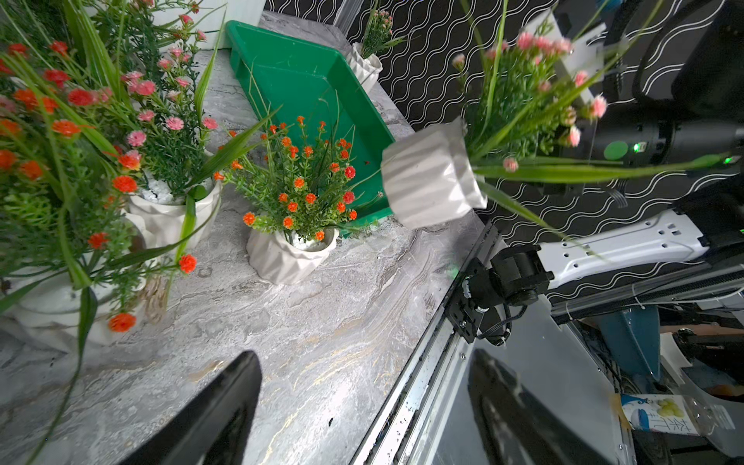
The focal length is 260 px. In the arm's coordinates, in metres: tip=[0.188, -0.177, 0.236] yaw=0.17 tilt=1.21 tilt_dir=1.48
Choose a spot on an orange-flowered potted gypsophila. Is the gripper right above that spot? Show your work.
Orange-flowered potted gypsophila: at (295, 188)
Going straight down, the gripper lands at: (232, 409)
Offset right in the picture: about -0.021 m, after correcting for the viewing angle (in raw pixels, the point is right of the landing spot)
Offset up in the picture: about 0.140 m
Picture right, in the arm's axes = (cos(yaw), sin(yaw)) = (cos(0.17), sin(0.17)) = (0.986, 0.169)
Picture up, in the arm's axes = (-sin(yaw), cos(yaw)) = (-0.169, 0.986)
Move = offset right * picture right + offset up * picture up = -0.021 * (0.986, 0.169) + 0.140 * (-0.169, 0.986) = (-0.044, 0.134) m
New position = tip + move = (0.188, -0.177) + (-0.044, 0.134) = (0.144, -0.043) m
Length of the move = sqrt((-0.044)^2 + 0.134^2) = 0.141 m
Lined up (within 0.02 m)? 0.141 >= 0.02, so no
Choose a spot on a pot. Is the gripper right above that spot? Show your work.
Pot: at (283, 264)
Going straight down, the gripper lands at: (232, 409)
Offset right in the picture: about 0.004 m
Offset up in the picture: about 0.120 m
Picture right, in the arm's axes = (cos(yaw), sin(yaw)) = (cos(0.17), sin(0.17)) = (0.986, 0.169)
Picture up, in the arm's axes = (-sin(yaw), cos(yaw)) = (-0.169, 0.986)
Move = offset right * picture right + offset up * picture up = 0.004 * (0.986, 0.169) + 0.120 * (-0.169, 0.986) = (-0.016, 0.119) m
New position = tip + move = (0.188, -0.177) + (-0.016, 0.119) = (0.172, -0.058) m
Length of the move = sqrt((-0.016)^2 + 0.119^2) = 0.120 m
Lined up (within 0.02 m)? 0.120 >= 0.02, so no
